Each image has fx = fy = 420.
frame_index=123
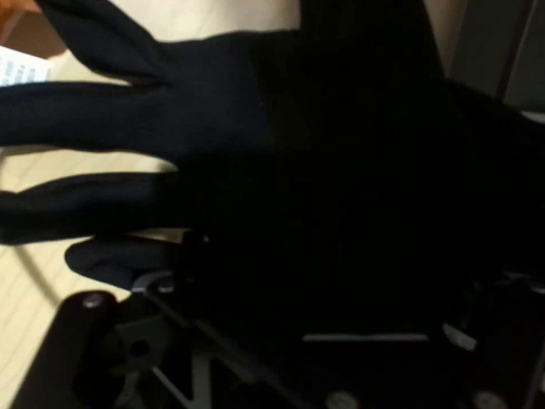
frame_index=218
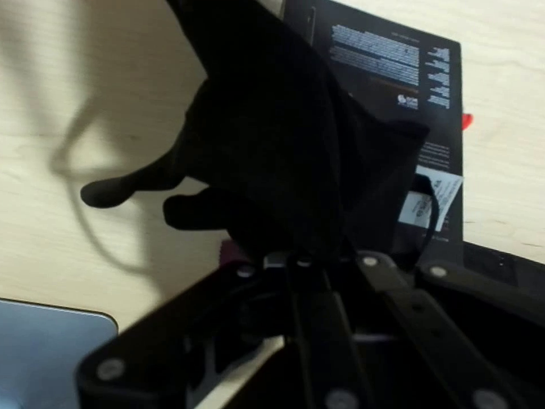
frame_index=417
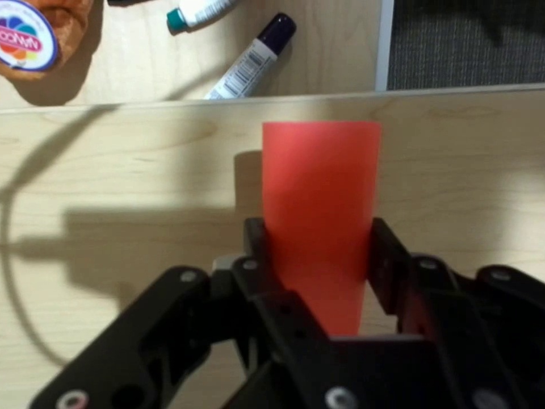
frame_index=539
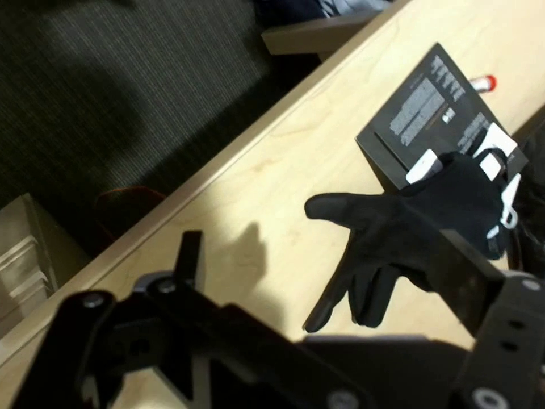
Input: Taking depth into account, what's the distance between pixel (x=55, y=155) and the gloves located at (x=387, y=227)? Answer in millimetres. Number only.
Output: 841
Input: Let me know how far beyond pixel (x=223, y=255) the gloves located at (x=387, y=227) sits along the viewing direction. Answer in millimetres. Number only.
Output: 58
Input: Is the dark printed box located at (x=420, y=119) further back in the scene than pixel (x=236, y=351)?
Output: yes
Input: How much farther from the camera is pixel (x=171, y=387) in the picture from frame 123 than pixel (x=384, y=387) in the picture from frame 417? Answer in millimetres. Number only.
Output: 25
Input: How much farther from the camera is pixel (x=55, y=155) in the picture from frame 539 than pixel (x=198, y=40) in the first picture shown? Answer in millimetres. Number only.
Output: 811
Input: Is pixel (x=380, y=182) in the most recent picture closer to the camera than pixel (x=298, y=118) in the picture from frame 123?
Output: no
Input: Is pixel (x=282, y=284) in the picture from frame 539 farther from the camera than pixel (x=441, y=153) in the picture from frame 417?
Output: yes
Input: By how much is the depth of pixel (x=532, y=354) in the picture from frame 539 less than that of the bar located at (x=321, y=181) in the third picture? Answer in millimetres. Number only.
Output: 62
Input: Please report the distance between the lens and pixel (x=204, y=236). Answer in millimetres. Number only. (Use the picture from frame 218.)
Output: 350
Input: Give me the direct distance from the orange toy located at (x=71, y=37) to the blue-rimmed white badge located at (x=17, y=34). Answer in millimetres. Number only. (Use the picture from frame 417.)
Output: 27
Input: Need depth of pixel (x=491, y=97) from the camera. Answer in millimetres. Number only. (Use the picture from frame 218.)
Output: 320
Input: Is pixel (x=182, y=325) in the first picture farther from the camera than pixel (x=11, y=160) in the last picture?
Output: no
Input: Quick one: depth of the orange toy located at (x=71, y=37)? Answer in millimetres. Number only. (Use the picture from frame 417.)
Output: 219
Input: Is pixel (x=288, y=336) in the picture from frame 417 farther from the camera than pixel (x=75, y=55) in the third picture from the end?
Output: no
